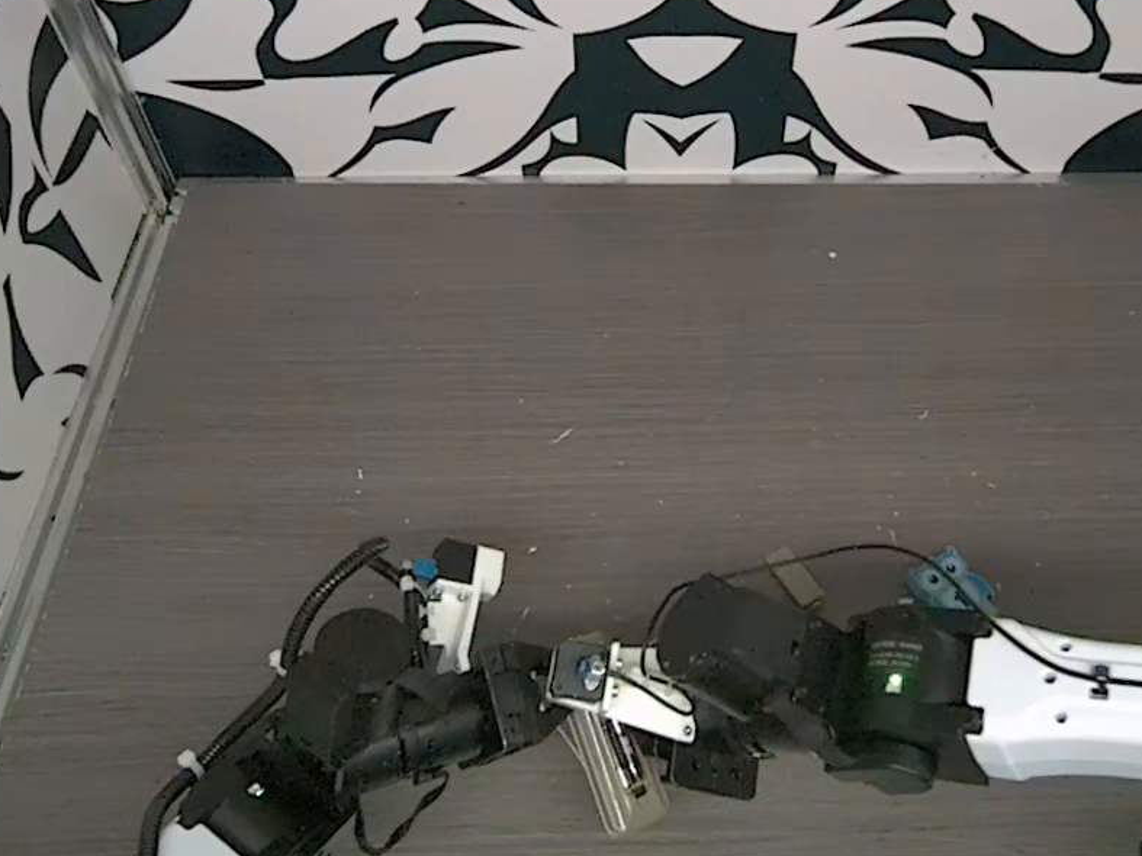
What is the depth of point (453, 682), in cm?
72.0
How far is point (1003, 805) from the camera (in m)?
0.83
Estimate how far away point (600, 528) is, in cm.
96.5
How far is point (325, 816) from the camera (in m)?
0.63
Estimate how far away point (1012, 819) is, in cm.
80.9
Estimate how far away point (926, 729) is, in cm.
51.7
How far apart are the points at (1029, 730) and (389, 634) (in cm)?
36.2
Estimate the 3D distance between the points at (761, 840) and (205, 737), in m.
0.40
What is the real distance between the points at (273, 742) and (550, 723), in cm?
17.7
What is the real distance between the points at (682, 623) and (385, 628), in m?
0.20
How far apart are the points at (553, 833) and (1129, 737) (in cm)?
47.6
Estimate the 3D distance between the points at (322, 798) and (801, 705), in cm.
29.7
